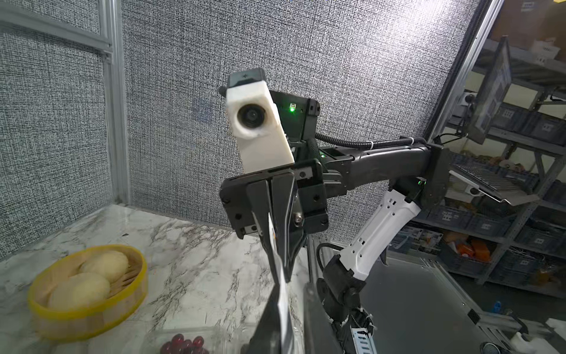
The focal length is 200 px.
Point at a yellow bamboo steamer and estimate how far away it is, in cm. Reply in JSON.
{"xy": [81, 323], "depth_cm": 32.3}
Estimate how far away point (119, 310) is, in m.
0.36
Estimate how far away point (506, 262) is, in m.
2.01
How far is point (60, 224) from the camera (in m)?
0.53
